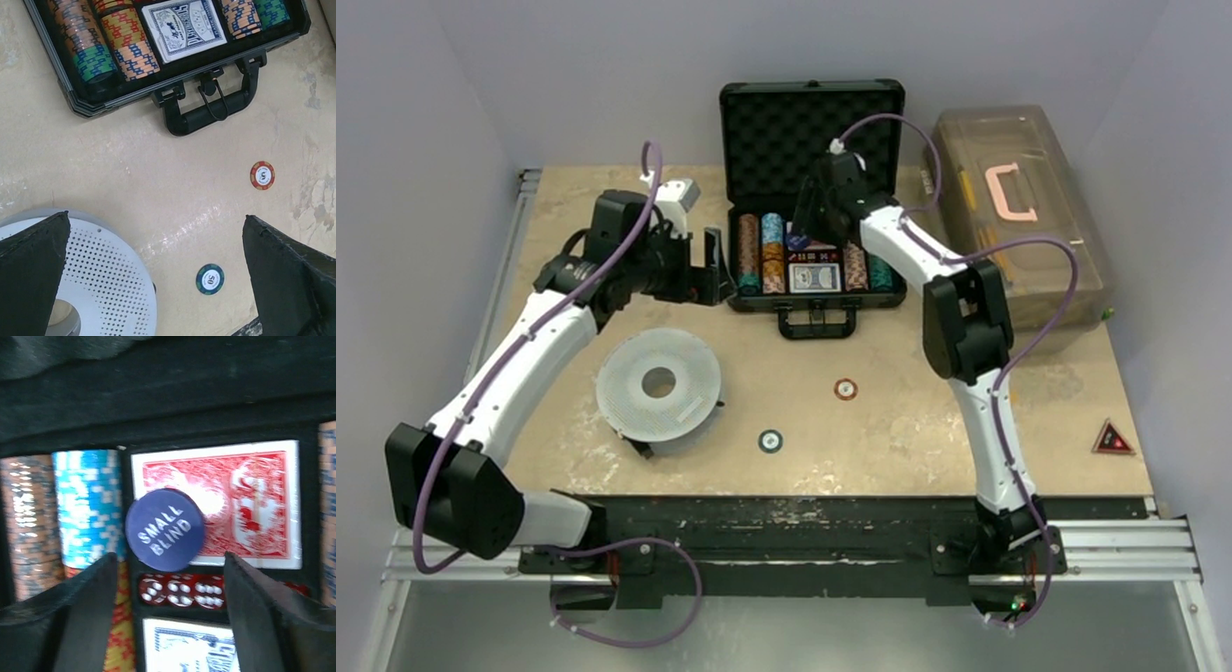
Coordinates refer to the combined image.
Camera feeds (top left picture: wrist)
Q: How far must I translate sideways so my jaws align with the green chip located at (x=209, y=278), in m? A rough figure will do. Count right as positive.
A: +0.06
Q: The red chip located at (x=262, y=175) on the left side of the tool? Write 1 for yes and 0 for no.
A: 0
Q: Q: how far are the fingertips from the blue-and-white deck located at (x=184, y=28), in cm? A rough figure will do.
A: 27
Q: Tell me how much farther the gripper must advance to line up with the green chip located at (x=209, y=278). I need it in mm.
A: 73
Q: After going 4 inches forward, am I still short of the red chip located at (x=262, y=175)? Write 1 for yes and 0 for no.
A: 1
